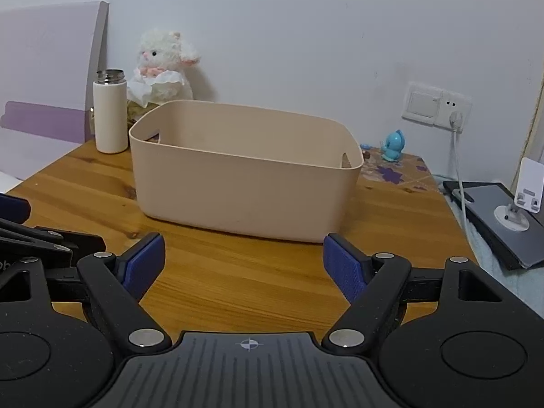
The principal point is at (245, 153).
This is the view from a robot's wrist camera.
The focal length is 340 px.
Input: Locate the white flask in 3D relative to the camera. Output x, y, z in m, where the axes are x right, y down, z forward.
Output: (-0.247, -0.136, 0.567)
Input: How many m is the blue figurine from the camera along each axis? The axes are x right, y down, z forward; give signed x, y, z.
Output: (0.324, -0.036, 0.714)
